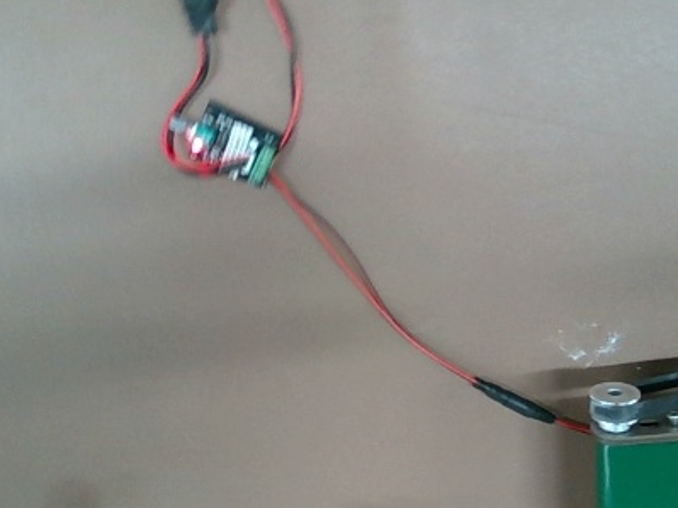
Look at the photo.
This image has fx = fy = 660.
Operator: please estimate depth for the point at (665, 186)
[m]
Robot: 0.394 metres
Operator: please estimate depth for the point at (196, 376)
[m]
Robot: 0.447 metres
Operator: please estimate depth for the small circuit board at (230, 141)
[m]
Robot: 0.398 metres
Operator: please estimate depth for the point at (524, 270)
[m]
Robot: 0.413 metres
